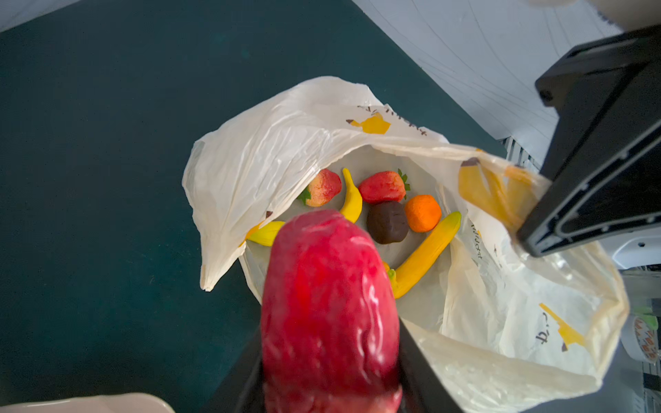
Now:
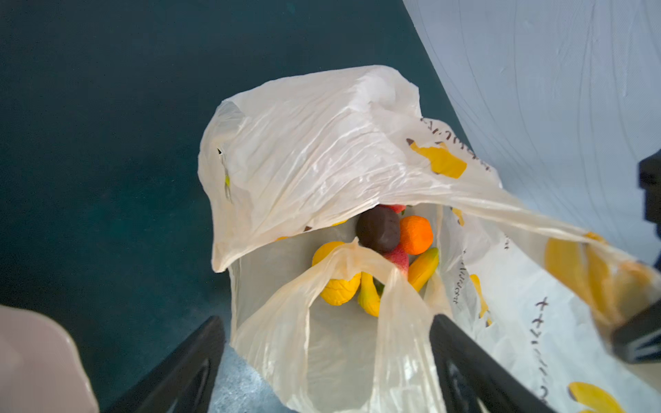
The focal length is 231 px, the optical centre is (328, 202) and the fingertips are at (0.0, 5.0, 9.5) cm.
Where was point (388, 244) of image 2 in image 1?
[399, 235]
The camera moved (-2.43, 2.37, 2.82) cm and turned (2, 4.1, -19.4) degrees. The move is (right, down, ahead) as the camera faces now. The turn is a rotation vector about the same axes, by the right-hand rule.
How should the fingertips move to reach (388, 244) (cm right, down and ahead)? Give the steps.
Match in image 1: (399, 235)
Lens distortion: small
With the camera's turn undone = (399, 235) rotated by (-2, -4.1, 19.4) degrees = (366, 261)
Shift in x = 366 - 388 = -22 px
Pixels from centre = 366 - 328 = 38 px
Depth = (focal length * move right - pixels from centre * move ahead) / shift = (231 * (-2.43) - 38 * 2.82) / (-22) = (-561.33 - 107.16) / (-22) = -668.49 / (-22) = 30.4 cm
Right of the camera ≈ 7.9 cm
Down from the camera ≈ 5.1 cm
From the fingertips = (right, down, depth) - fingertips = (7.9, 5.1, 30.4) - (0.0, 5.0, 9.5) = (7.9, 0.1, 20.9) cm
Between the fingers? no
